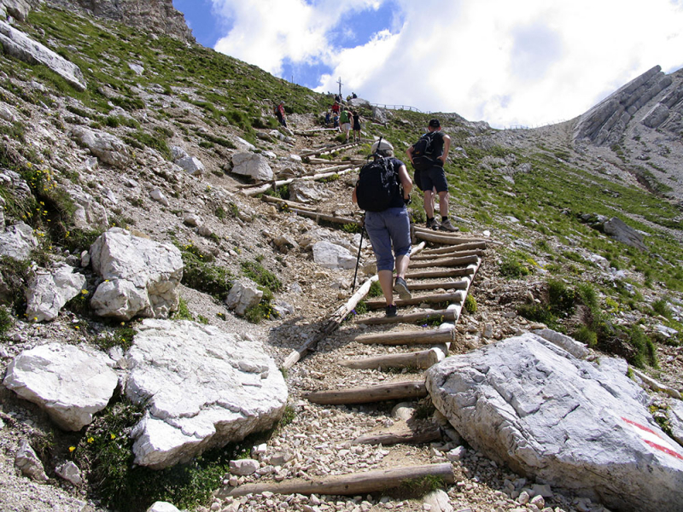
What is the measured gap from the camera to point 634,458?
2.93 meters

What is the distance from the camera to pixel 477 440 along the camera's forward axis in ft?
11.9

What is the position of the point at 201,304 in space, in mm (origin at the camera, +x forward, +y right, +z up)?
(5961, -2177, -752)

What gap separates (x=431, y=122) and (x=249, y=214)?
16.7ft

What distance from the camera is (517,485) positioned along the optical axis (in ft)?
10.6

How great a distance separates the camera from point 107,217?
6133 millimetres

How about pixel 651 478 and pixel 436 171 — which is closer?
pixel 651 478

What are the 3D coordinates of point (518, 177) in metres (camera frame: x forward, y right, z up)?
(31.50, 14.60, 6.51)

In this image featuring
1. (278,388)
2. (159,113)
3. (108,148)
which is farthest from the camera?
(159,113)

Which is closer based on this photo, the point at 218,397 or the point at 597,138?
the point at 218,397

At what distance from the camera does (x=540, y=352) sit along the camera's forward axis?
4109mm

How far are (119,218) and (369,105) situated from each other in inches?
1768

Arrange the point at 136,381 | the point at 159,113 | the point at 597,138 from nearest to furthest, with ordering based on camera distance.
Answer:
the point at 136,381 < the point at 159,113 < the point at 597,138

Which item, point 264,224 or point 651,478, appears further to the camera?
point 264,224

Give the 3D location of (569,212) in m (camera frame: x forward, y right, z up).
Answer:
(21.81, 12.99, 2.46)

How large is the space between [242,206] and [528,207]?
16.2m

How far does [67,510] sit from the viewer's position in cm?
277

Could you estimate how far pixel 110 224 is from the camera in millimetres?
5973

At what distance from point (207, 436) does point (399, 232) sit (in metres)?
3.97

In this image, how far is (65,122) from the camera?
855 cm

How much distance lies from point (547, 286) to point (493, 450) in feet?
14.2

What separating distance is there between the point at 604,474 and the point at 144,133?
1216cm

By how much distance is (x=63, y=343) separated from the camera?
3.84 meters
